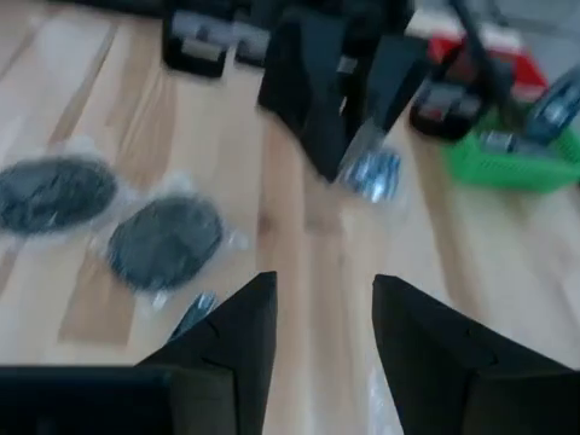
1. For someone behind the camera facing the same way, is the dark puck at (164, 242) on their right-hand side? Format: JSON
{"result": "no"}
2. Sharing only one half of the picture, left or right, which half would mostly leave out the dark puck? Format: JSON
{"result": "right"}
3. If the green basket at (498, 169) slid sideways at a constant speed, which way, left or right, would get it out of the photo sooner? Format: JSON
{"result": "right"}
